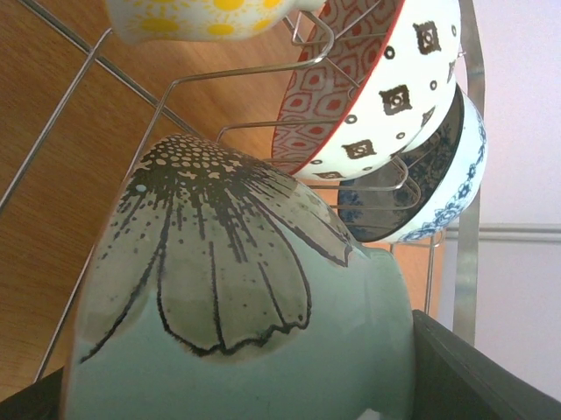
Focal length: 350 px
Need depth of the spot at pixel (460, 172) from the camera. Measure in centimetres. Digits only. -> 17.5
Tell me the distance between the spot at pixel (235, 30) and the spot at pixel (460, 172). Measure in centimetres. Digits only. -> 13.3
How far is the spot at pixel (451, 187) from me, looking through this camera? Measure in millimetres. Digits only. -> 176
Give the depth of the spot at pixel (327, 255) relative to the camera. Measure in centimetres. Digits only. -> 7.8
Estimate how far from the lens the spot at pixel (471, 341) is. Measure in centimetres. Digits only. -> 22.8
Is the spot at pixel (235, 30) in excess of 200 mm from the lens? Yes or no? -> no
